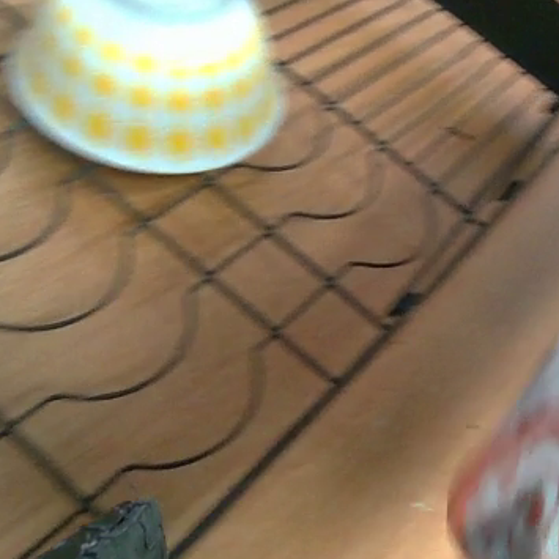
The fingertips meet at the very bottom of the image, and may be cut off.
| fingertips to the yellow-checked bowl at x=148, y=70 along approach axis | 187 mm |
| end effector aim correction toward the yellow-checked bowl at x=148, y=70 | left 87 mm, then up 55 mm |
